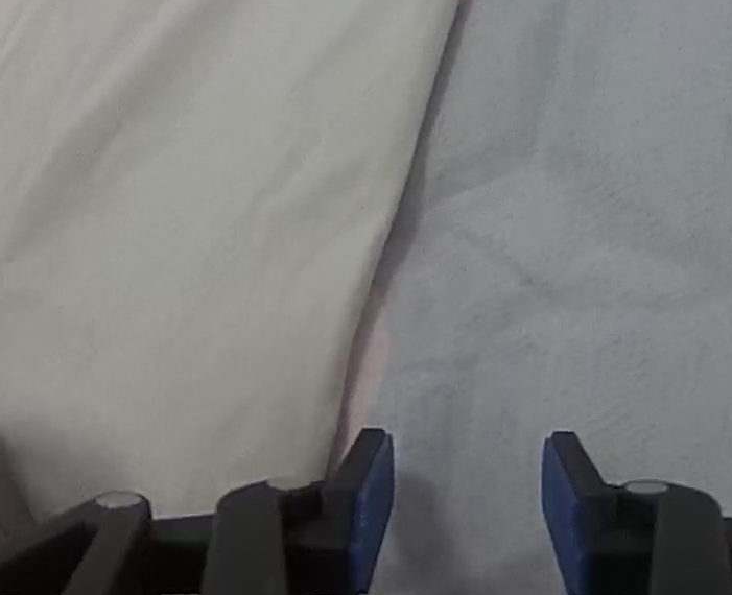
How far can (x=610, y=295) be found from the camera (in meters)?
0.181

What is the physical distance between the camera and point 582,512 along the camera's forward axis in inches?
4.00

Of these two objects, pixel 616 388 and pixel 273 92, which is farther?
pixel 273 92

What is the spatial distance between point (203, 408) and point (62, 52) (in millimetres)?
159

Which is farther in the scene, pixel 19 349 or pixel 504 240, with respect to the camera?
pixel 19 349

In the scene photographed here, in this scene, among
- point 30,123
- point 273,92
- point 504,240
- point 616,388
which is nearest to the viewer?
point 616,388

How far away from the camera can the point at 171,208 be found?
0.220 meters

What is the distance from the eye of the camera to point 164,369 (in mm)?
203

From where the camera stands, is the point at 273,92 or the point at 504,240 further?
the point at 273,92

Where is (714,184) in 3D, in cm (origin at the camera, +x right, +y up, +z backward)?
(8.7, 2.8, -18.2)

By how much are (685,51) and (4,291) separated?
0.219m

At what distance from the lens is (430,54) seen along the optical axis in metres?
0.211

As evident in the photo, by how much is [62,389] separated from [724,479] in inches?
6.91

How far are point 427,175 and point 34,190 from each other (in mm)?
134

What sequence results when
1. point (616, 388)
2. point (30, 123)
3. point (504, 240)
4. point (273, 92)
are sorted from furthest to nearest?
point (30, 123)
point (273, 92)
point (504, 240)
point (616, 388)

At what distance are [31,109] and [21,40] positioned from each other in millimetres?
43

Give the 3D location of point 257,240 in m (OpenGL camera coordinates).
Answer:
(-0.029, 0.015, -0.205)

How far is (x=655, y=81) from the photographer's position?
198 millimetres

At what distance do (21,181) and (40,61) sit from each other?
0.181ft

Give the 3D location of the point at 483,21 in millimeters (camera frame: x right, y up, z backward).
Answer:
(34, 82, -223)

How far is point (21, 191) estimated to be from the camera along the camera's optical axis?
9.77 inches

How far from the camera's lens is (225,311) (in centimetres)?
20.2

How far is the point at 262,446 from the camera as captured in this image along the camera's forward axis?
18.7cm
